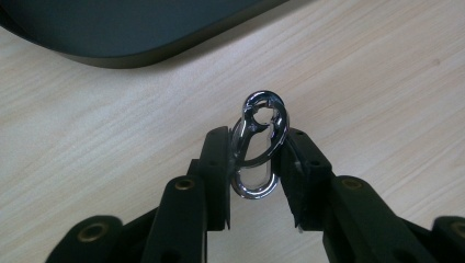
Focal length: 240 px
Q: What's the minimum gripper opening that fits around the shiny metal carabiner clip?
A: Around 1.9 centimetres.
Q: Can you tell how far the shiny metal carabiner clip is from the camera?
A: Around 9.3 centimetres.
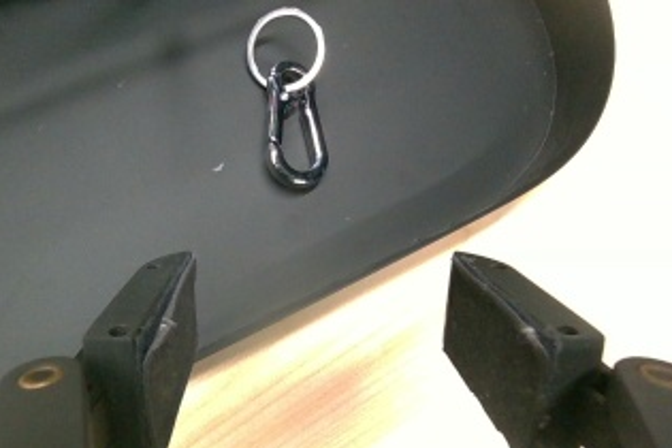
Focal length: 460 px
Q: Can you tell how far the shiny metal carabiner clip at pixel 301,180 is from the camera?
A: Around 17.3 centimetres.
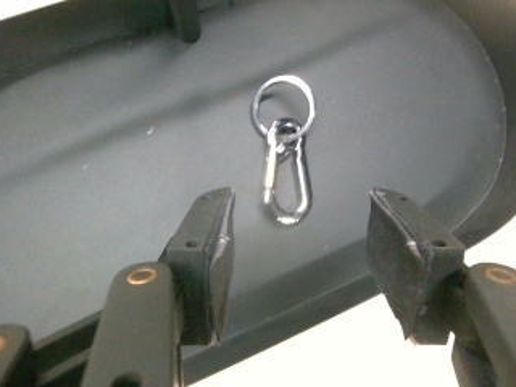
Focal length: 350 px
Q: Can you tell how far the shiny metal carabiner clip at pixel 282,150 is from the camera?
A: Around 16.8 centimetres.
